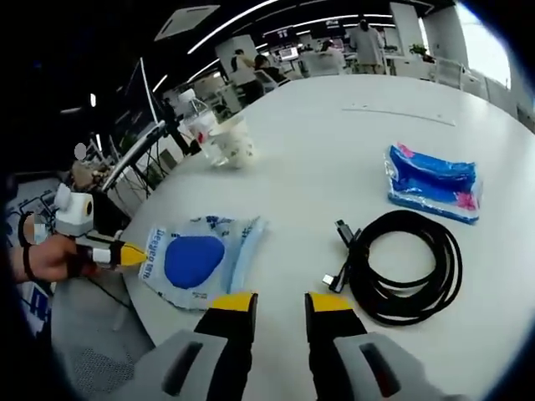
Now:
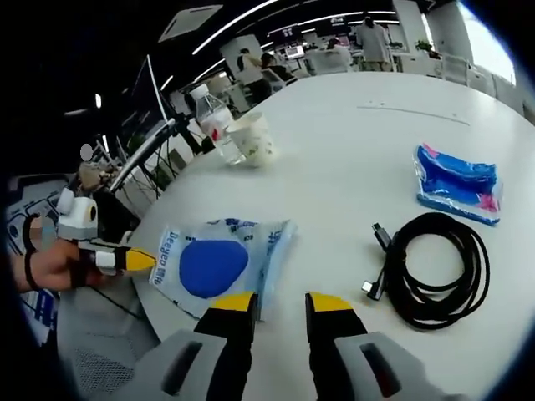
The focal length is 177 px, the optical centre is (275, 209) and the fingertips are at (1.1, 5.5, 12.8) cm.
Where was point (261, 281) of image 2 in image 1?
[233, 272]
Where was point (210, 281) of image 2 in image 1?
[190, 274]
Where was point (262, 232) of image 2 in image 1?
[237, 228]
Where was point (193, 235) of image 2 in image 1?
[177, 232]
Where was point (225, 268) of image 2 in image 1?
[203, 261]
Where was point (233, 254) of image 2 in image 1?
[211, 248]
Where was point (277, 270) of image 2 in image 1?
[247, 262]
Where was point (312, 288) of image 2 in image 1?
[280, 280]
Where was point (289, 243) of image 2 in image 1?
[260, 238]
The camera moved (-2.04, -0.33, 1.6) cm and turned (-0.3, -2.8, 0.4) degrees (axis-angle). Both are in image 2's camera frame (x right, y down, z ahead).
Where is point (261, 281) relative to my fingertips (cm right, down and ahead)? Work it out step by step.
In image 1: (233, 272)
Lens distortion: too large to triangulate
Depth by eye ≈ 15.4 cm
Right of the camera ≈ -1.3 cm
Down from the camera ≈ 6.7 cm
From the fingertips = (right, down, depth) − fingertips = (-1.3, 6.7, 15.4) − (1.1, 5.5, 12.8) = (-2.4, 1.2, 2.6) cm
Would closing now pinch that exact spot? no
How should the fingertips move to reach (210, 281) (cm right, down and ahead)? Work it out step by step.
In image 1: (190, 274)
Lens distortion: too large to triangulate
Depth by eye ≈ 17.3 cm
Right of the camera ≈ -7.2 cm
Down from the camera ≈ 8.0 cm
From the fingertips = (right, down, depth) − fingertips = (-7.2, 8.0, 17.3) − (1.1, 5.5, 12.8) = (-8.3, 2.5, 4.5) cm
Would closing now pinch that exact spot? no
